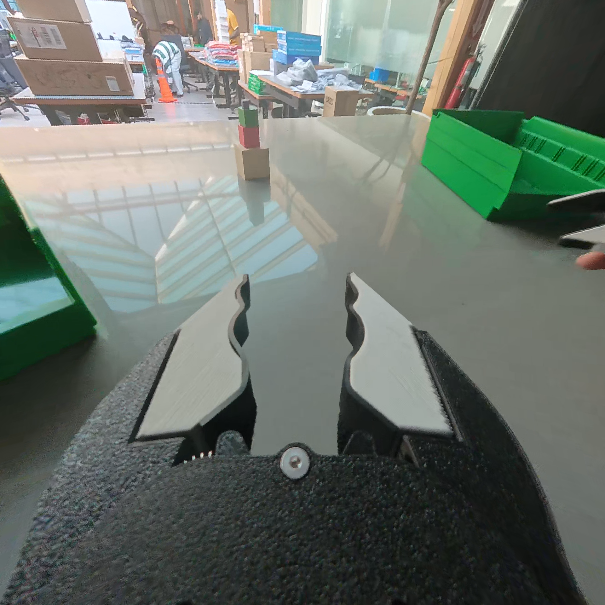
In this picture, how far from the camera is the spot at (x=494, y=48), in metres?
approximately 2.624 metres
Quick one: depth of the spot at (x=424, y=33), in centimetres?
approximately 363.6 centimetres
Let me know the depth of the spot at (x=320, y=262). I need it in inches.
approximately 12.6 inches
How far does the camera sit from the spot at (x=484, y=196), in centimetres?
approximately 41.5 centimetres
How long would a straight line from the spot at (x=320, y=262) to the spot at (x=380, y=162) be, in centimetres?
approximately 41.1 centimetres
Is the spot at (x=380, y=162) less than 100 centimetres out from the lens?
yes
